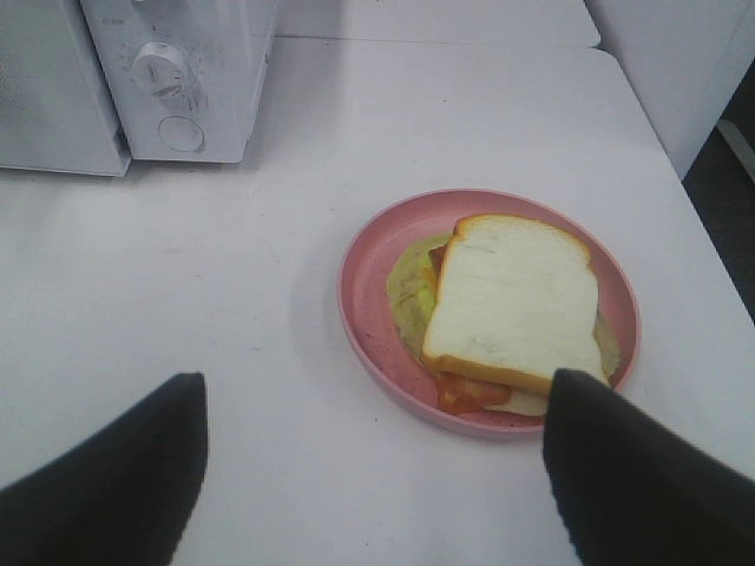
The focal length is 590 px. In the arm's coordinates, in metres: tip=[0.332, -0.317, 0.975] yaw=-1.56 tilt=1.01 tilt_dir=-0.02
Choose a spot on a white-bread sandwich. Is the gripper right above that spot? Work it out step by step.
White-bread sandwich: at (513, 309)
Spot straight below the gripper: below the picture
Offset right in the picture ≈ 0.104 m
Offset up in the picture ≈ 0.155 m
Picture right, in the arm's axes = (cos(yaw), sin(yaw)) = (cos(-1.56), sin(-1.56)) = (0.011, -1.000)
Picture up, in the arm's axes = (-sin(yaw), cos(yaw)) = (1.000, 0.011)
Move = offset right * picture right + offset up * picture up = 0.104 * (0.011, -1.000) + 0.155 * (1.000, 0.011) = (0.156, -0.102) m
Goal = tip + move = (0.332, -0.317) + (0.156, -0.102) = (0.488, -0.419) m
Distance to move = sqrt(0.156^2 + (-0.102)^2) = 0.186 m
Lined up (within 0.02 m)? 0.186 >= 0.02, so no
